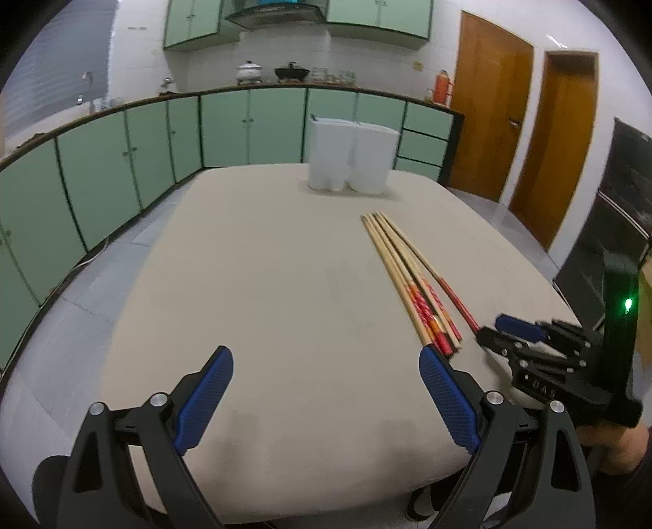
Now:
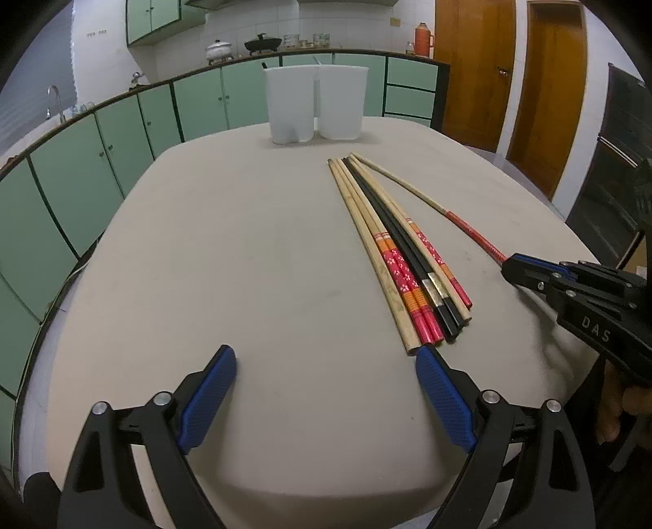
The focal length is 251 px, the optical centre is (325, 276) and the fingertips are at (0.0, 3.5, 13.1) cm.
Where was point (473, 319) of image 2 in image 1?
[461, 349]
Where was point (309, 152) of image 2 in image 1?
[343, 204]
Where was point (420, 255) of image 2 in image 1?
[430, 302]
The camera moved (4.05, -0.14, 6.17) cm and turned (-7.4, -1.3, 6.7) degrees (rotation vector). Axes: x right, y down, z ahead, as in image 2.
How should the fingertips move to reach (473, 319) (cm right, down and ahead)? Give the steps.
Same point in image 1: (461, 349)
Lens distortion: too large to triangulate
Estimated depth ≈ 13.4 cm
Right of the camera ≈ 9.2 cm
Down from the camera ≈ 2.6 cm
Offset = (right, down, depth) - fingertips = (9.2, 2.6, 13.4) - (0.0, 3.5, 13.1) = (9.2, -0.9, 0.3) cm
Is that point where the fingertips would close? no
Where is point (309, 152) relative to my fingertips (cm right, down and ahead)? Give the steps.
Same point in image 1: (343, 204)
Lens distortion: small
Corrected for the turn = (343, 204) rotated by (7.4, 1.3, -6.7) degrees = (339, 165)
Disparity in x = 339 - 309 = 30 px
Pixels from centre = 339 - 325 = 14 px
Depth = (focal length × move right - pixels from centre × move ahead) / disparity = (251 × 4.05 - 14 × 6.17) / 30 = (1016.55 - 86.38) / 30 = 930.17 / 30 = 31.0 cm
Right of the camera ≈ -2.1 cm
Down from the camera ≈ -16.8 cm
Offset = (right, down, depth) - fingertips = (-2.1, -16.8, 31.0) - (0.0, 3.5, 13.1) = (-2.1, -20.3, 17.9) cm
Is that point where the fingertips would close? no
